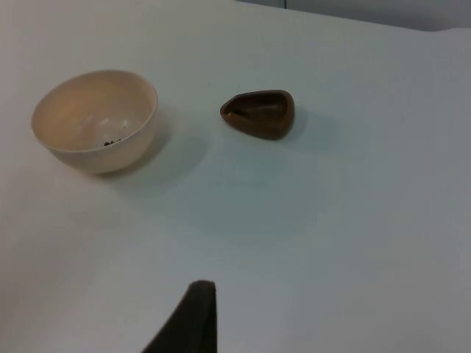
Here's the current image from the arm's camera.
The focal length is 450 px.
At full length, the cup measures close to 3.7 inches.
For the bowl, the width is 5.6 inches.
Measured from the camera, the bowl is 23.2 inches away.
